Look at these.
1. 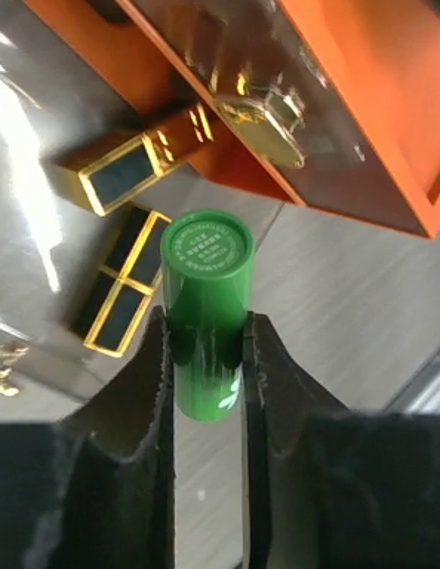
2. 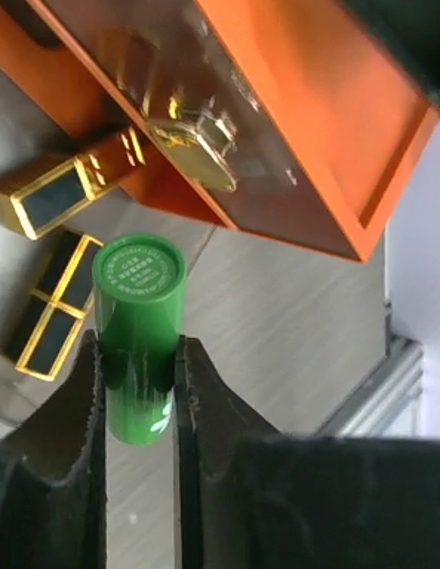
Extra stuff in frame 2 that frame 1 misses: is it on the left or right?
right
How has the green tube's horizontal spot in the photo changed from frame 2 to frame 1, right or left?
right
